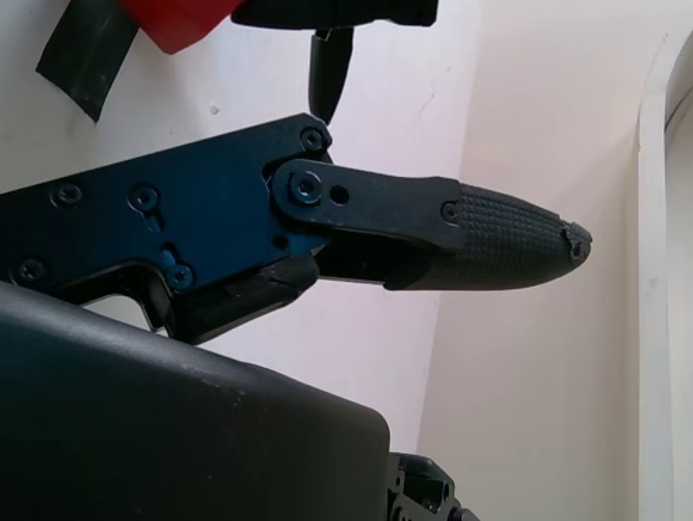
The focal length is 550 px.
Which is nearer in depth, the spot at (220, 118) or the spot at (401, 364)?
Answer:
spot at (220, 118)
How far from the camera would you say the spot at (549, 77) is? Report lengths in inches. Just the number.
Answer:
34.4
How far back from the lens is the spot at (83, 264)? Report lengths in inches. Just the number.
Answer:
3.0
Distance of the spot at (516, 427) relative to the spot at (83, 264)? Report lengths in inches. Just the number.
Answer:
26.7
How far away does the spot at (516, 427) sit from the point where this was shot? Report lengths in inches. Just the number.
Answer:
26.5
